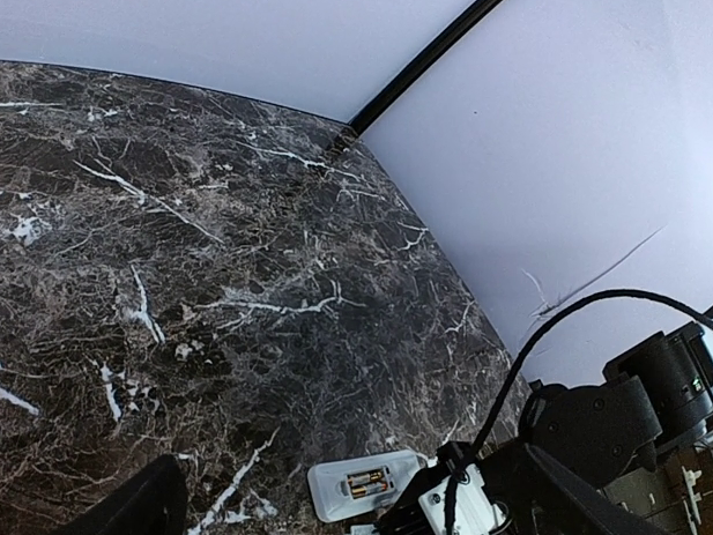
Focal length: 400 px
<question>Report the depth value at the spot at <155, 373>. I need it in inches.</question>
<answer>10.0</answer>
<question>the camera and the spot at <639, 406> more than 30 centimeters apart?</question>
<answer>nope</answer>
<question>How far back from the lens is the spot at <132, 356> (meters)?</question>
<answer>0.247</answer>
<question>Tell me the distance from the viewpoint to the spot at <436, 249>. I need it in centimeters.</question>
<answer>77.7</answer>
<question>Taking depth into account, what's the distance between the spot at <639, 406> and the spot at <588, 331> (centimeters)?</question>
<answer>65.8</answer>
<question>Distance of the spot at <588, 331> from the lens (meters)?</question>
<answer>0.721</answer>
